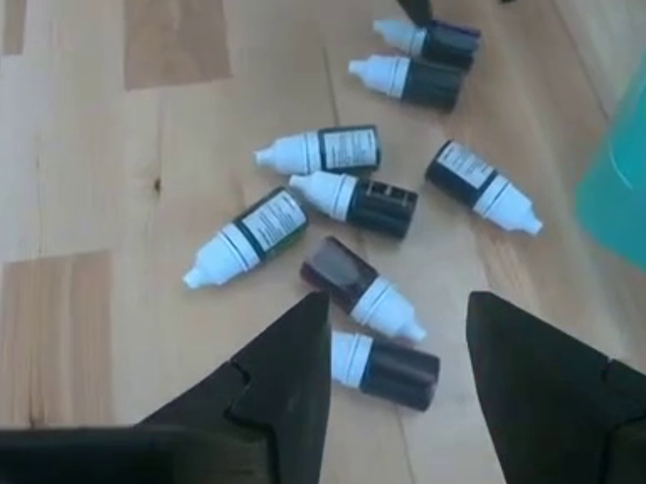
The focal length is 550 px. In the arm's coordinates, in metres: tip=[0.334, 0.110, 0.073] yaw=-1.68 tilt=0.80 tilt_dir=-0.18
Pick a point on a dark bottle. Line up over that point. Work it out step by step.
Dark bottle: at (384, 367)
Going straight down, the gripper lands at: (365, 371)
Gap right in the image: about 0.007 m
Gap up in the image: about 0.002 m
Image right, in the arm's axes = (cos(yaw), sin(yaw)) = (cos(-1.68), sin(-1.68)) = (-0.109, -0.994)
Image up, in the arm's axes = (-sin(yaw), cos(yaw)) = (0.994, -0.109)
Move = gap right * image right + gap up * image up = 0.007 * (-0.109, -0.994) + 0.002 * (0.994, -0.109) = (0.001, -0.007) m
New position = tip + move = (0.334, 0.110) + (0.001, -0.007) = (0.335, 0.103) m
Length of the move = sqrt(0.001^2 + (-0.007)^2) = 0.007 m
Lined up to begin with (within 0.02 m)? 0.007 < 0.02, so yes
